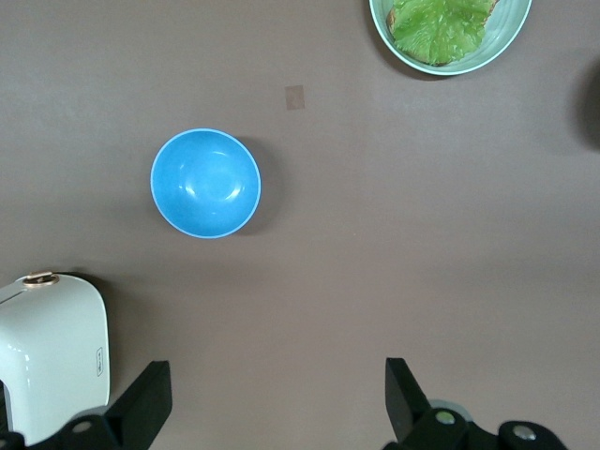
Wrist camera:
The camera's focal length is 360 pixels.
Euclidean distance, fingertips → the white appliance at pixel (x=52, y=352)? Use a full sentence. Right now, the white appliance at pixel (x=52, y=352) is 383 mm from the gripper tips.
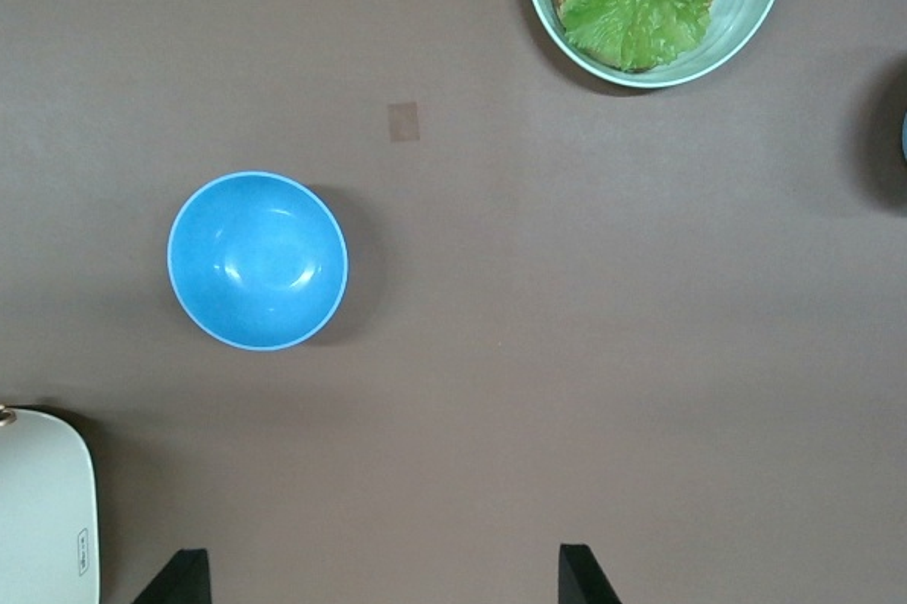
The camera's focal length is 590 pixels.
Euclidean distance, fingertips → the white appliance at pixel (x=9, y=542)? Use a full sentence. Right now, the white appliance at pixel (x=9, y=542) is 389 mm from the gripper tips.
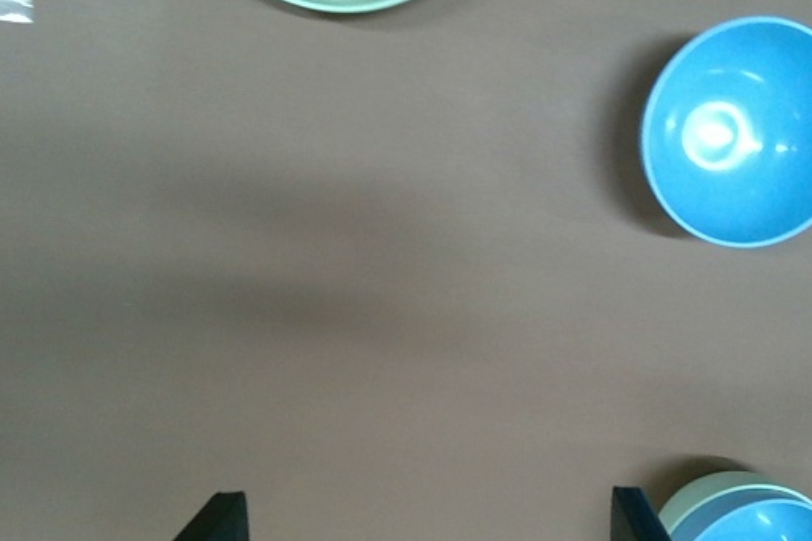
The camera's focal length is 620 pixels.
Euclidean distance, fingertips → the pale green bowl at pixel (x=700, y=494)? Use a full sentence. Right now, the pale green bowl at pixel (x=700, y=494) is 328 mm from the gripper tips.
